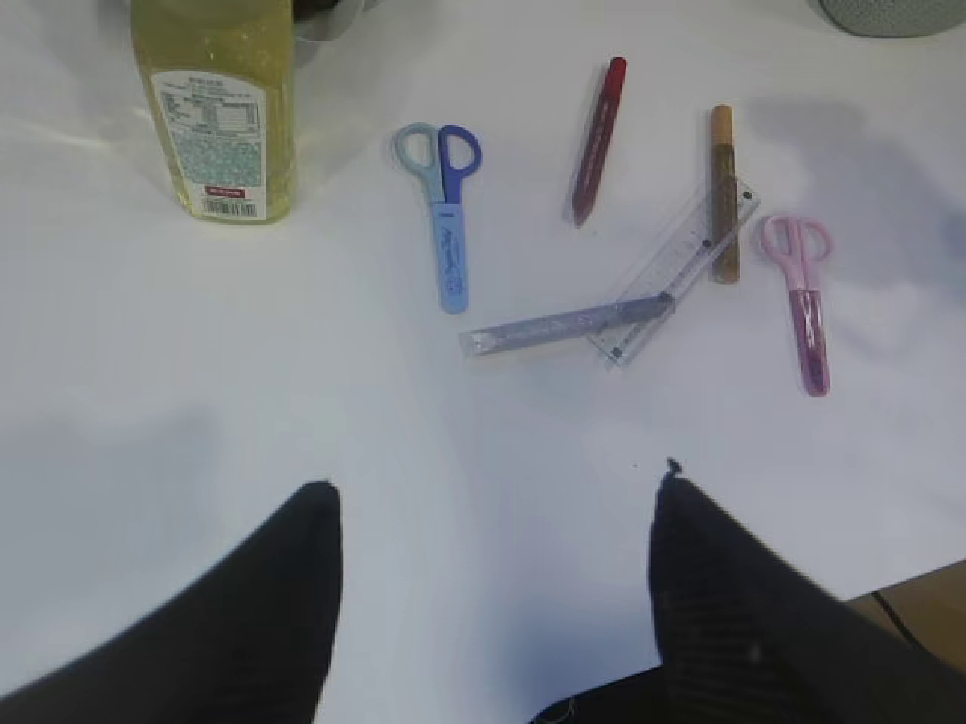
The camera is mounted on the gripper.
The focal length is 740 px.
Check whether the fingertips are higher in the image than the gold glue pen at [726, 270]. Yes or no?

no

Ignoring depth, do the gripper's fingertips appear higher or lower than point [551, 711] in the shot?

higher

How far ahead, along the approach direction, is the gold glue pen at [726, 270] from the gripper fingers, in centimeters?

34.7 cm

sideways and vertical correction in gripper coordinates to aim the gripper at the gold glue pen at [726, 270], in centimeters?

right by 14.6 cm and down by 5.5 cm

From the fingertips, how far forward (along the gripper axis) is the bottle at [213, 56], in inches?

8.2 in

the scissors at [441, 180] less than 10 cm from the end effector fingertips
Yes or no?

no

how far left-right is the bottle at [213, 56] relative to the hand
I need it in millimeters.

left by 108 mm

